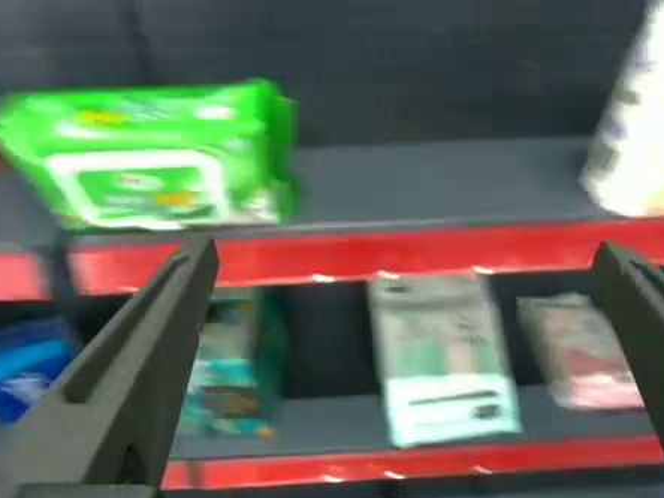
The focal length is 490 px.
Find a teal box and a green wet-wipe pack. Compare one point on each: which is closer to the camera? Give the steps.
Teal box: at (231, 403), depth ≈ 61.9 cm
Green wet-wipe pack: at (141, 157), depth ≈ 34.1 cm
Comparison: 34.1 < 61.9
Closer: green wet-wipe pack
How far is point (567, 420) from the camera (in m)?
0.71
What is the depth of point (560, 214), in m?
0.42
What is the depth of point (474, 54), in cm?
59.4
